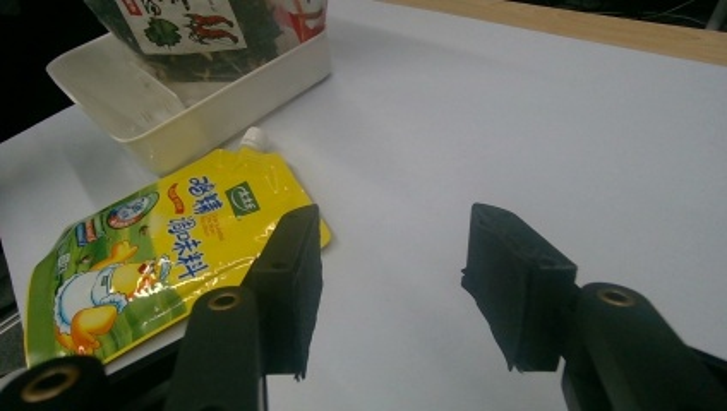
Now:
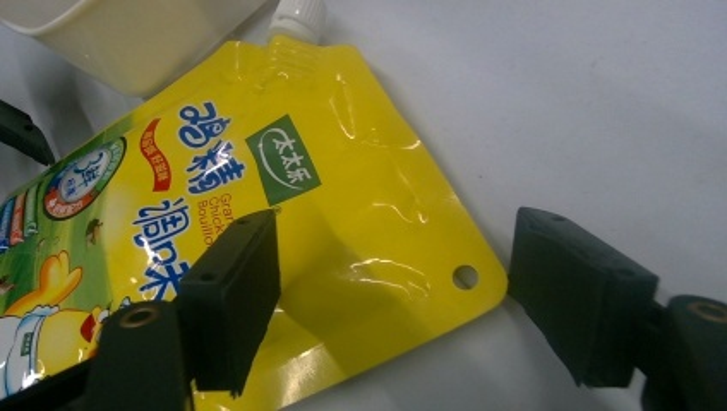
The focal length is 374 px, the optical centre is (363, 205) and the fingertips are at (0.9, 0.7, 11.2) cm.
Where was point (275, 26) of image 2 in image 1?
[242, 143]
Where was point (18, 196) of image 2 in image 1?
[86, 221]
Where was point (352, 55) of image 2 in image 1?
[278, 158]
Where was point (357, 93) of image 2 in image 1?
[279, 173]
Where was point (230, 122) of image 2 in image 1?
[216, 185]
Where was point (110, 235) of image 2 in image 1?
[154, 230]
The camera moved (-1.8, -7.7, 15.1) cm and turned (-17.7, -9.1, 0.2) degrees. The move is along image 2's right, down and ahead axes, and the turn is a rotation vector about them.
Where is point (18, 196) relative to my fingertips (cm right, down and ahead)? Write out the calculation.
Match in image 1: (86, 221)
Lens distortion: small
Corrected for the turn = (86, 221) rotated by (17.7, 9.1, -0.2) degrees = (162, 108)
Disparity in x = 162 − 18 = 144 px
Pixels from centre = 162 − 363 = -201 px
Depth = (focal length × move right − pixels from centre × move ahead) / disparity = (374 × (-1.8) − (-201) × 15.1) / 144 = (-673.2 − (-3035.1)) / 144 = 2361.9 / 144 = 16.4 cm
Right of the camera ≈ -15.3 cm
Down from the camera ≈ -0.4 cm
Offset = (right, down, depth) − fingertips = (-15.3, -0.4, 16.4) − (0.9, 0.7, 11.2) = (-16.2, -1.1, 5.2) cm
Would the fingertips close on that exact spot? no
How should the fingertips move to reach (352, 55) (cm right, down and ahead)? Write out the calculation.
Match in image 1: (278, 158)
Lens distortion: small, but the parallax is too slight for a reliable depth
Depth ≈ 14.1 cm
Right of the camera = (x − centre x) × depth / focal length = (352 − 363) × 14.1 / 374 = -0.4 cm
Down from the camera = (y − centre y) × depth / focal length = (55 − 205) × 14.1 / 374 = -5.7 cm
Offset = (right, down, depth) − fingertips = (-0.4, -5.7, 14.1) − (0.9, 0.7, 11.2) = (-1.3, -6.4, 2.9) cm
Would the fingertips close on that exact spot? no
